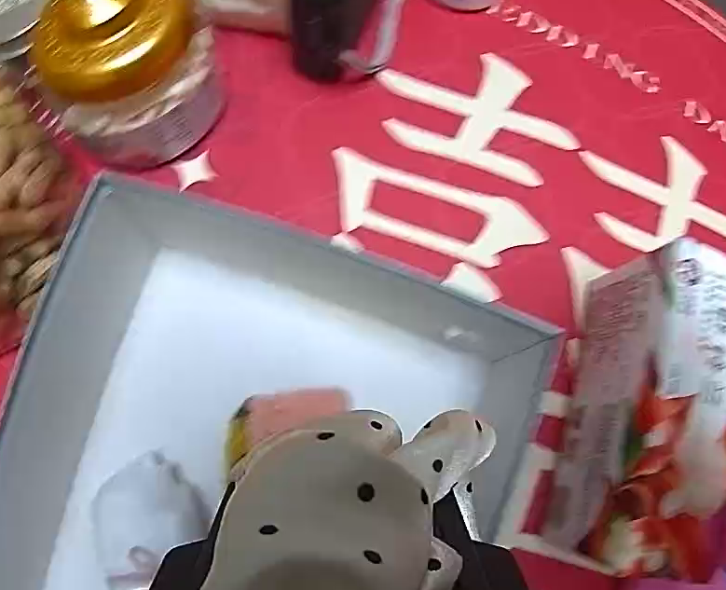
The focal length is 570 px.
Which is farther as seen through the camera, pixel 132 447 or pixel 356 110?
pixel 356 110

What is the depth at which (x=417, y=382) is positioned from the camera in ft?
1.021

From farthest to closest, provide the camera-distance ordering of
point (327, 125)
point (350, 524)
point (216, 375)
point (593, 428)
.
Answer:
point (327, 125) → point (216, 375) → point (593, 428) → point (350, 524)

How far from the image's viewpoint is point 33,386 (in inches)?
8.62

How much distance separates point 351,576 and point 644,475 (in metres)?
0.197

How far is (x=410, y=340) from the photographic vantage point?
316 mm

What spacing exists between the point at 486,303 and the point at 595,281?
131 mm

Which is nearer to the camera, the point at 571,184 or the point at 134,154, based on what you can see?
the point at 134,154

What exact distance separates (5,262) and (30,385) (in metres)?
0.087

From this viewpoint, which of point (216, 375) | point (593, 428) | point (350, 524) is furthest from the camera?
point (216, 375)

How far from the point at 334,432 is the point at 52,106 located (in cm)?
27.6

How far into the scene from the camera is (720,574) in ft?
0.884

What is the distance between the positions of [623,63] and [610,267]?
0.166 meters

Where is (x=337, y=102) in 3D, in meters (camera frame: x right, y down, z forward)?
(-0.015, -0.122, 0.349)

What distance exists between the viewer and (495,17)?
37.5 centimetres

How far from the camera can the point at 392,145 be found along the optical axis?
34.5 centimetres

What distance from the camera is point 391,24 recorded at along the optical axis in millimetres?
360

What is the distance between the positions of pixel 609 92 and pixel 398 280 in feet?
0.833

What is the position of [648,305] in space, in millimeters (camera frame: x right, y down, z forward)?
(135, 2, 249)

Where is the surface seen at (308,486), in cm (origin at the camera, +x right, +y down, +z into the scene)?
(-0.7, 2.7, 7.7)

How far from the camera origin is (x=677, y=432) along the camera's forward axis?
219mm

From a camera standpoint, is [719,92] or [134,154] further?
[719,92]

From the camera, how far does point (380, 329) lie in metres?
0.316
